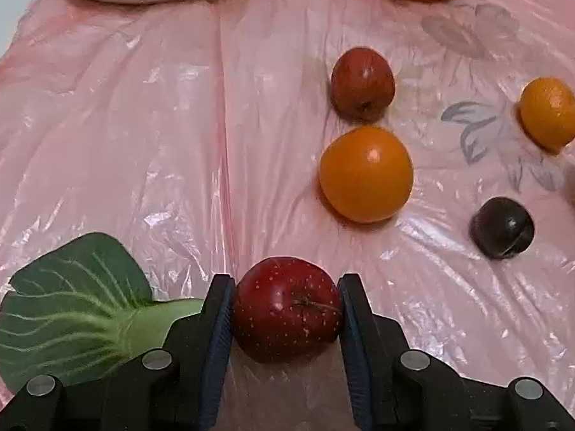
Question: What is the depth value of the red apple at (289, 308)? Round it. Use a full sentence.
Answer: The distance between the lens and the red apple at (289, 308) is 0.09 metres.

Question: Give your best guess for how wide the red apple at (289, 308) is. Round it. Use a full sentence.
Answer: Measured across, the red apple at (289, 308) comes to 0.03 metres.

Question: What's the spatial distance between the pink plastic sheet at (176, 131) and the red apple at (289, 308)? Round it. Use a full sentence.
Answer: A string stretched from the pink plastic sheet at (176, 131) to the red apple at (289, 308) would measure 0.10 metres.

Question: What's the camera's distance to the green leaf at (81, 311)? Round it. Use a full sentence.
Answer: The green leaf at (81, 311) lies at roughly 0.11 metres from the camera.

